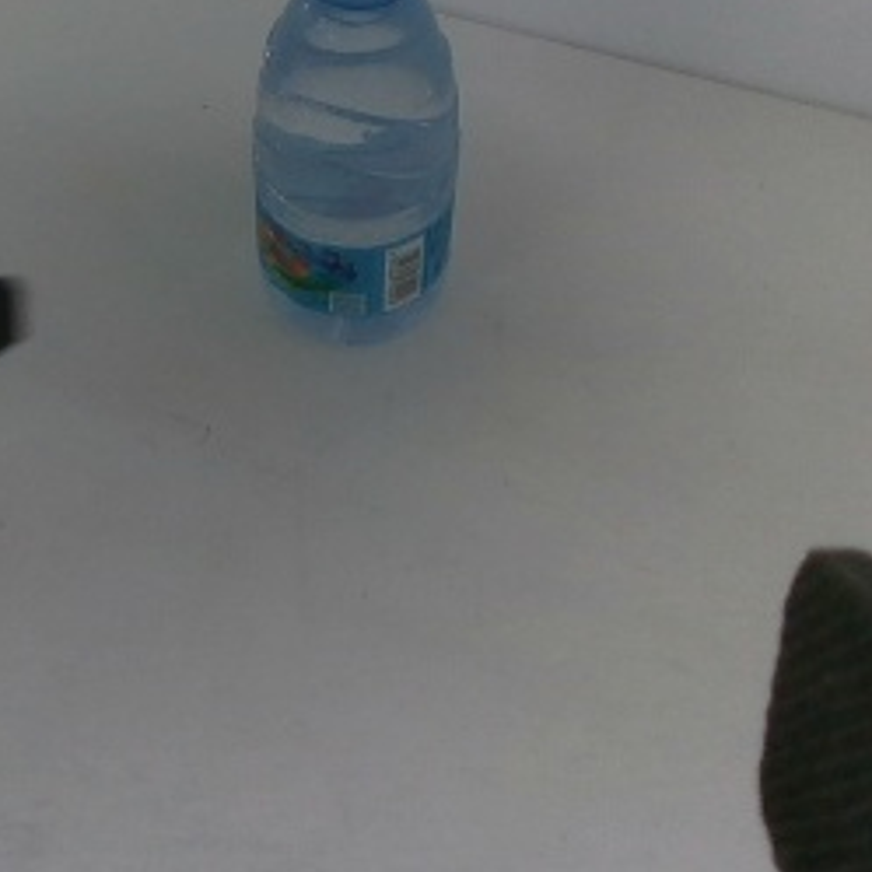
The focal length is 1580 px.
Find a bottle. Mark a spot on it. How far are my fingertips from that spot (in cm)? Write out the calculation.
Where the fingertips would meet: pixel (291, 669), depth ≈ 11.9 cm
Bottle: pixel (355, 131), depth ≈ 44.6 cm
Ahead = object depth - fingertip depth = 44.6 - 11.9 = 32.7 cm
Right of the fingertips ≈ 3.6 cm
Down from the fingertips ≈ -6.4 cm
Straight-line distance = √(ahead² + right² + down²) = √(32.7² + 3.6² + (-6.4)²) = 33.5 cm
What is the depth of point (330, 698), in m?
0.468
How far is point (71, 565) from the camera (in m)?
0.499
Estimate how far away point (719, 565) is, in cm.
48.5
